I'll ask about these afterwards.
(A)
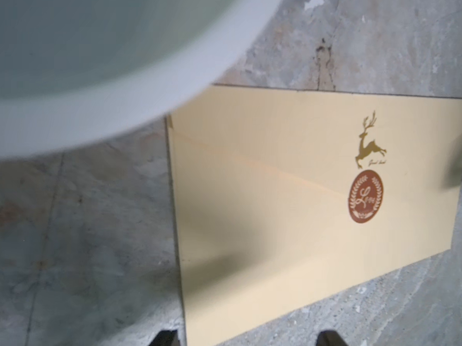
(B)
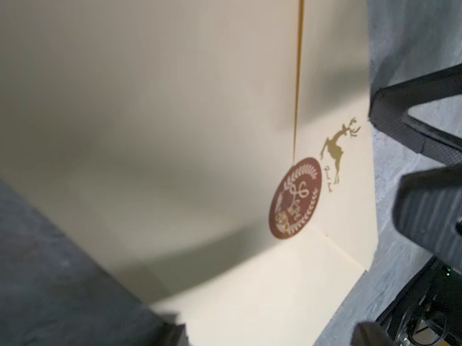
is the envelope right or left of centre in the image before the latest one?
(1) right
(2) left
1
